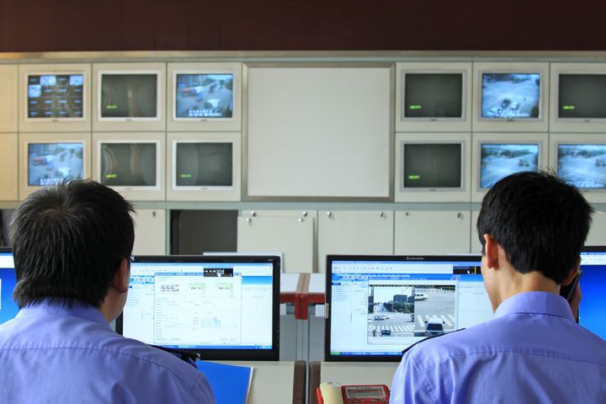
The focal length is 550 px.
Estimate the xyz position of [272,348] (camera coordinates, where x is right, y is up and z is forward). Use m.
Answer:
(-0.09, -0.45, 1.67)

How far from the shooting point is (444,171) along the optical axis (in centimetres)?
409

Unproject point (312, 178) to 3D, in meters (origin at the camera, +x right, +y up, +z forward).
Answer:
(0.07, 0.18, 4.17)

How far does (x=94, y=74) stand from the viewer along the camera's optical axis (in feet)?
13.8

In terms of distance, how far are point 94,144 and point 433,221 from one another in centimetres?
265

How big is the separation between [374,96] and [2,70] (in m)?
2.86

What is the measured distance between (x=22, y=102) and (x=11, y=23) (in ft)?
2.15

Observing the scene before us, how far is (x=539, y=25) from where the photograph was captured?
13.4 ft

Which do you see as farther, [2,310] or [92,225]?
[2,310]

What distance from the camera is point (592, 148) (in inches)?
158

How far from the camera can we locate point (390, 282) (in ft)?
5.39

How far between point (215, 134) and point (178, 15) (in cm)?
98

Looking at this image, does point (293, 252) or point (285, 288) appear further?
point (293, 252)

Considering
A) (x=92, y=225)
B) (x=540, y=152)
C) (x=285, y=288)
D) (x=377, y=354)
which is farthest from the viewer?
(x=540, y=152)

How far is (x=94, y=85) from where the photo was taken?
4202 mm

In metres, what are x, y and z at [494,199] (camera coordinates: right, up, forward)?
(0.37, 0.00, 1.04)

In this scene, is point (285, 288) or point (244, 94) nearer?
point (285, 288)

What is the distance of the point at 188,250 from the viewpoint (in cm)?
462

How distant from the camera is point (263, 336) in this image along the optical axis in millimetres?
1673

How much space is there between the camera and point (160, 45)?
424 centimetres

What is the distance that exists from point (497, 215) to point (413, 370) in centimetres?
34

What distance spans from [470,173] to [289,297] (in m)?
2.43

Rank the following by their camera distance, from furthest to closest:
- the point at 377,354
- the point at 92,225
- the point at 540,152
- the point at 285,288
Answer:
the point at 540,152 > the point at 285,288 > the point at 377,354 > the point at 92,225
